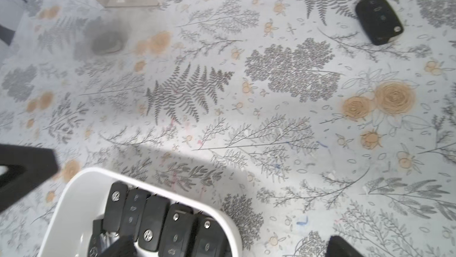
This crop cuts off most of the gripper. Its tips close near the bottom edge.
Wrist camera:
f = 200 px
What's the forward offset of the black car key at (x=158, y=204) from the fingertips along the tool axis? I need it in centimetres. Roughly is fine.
about 14 cm
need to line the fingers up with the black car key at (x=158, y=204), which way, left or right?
left
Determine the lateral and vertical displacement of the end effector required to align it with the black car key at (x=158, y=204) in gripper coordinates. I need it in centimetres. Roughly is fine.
10 cm left, then 11 cm down
